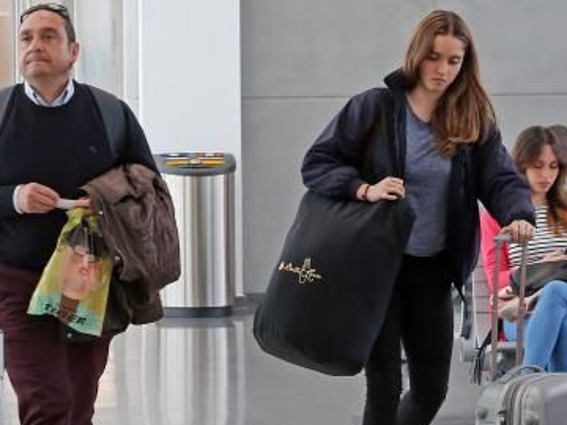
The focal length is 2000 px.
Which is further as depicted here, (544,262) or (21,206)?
(544,262)

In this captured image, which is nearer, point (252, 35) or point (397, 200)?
point (397, 200)

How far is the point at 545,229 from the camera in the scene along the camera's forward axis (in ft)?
27.4

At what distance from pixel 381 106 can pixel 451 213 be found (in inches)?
15.6

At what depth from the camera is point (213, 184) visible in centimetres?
1294

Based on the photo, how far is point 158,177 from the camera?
5954 millimetres

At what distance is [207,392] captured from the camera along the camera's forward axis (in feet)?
31.3

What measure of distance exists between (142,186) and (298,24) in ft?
25.4

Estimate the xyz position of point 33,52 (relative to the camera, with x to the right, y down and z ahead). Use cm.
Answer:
(-70, -45, 573)

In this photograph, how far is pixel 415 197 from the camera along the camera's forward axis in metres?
6.17

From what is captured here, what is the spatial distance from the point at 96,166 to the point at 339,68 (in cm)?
774

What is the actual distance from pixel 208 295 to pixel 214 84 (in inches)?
55.7

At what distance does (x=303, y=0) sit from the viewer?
13476mm

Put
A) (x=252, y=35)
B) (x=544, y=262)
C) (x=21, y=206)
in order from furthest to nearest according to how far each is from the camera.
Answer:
(x=252, y=35) > (x=544, y=262) > (x=21, y=206)

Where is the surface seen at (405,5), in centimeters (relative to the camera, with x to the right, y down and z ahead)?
(83, -141, 1356)

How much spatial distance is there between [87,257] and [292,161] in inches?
309

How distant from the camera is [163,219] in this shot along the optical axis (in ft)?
19.4

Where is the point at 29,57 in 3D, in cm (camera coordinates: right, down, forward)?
(-72, -44, 576)

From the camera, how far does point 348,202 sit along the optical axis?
6116 millimetres

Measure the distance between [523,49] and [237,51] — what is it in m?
1.98

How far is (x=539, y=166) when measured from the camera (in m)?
8.10

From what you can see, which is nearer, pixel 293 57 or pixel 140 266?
pixel 140 266

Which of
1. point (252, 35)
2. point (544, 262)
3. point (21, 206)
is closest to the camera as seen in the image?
point (21, 206)
